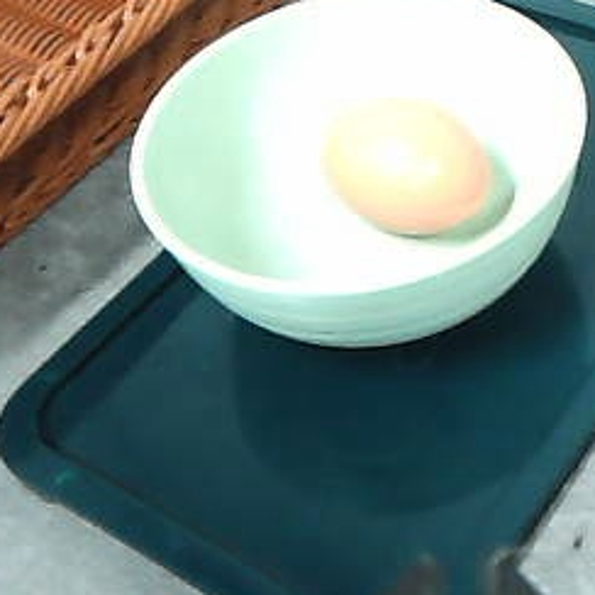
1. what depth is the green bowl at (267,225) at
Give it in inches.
14.2 inches.
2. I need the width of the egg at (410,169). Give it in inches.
2.2 inches.
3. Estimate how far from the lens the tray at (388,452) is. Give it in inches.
12.6 inches.
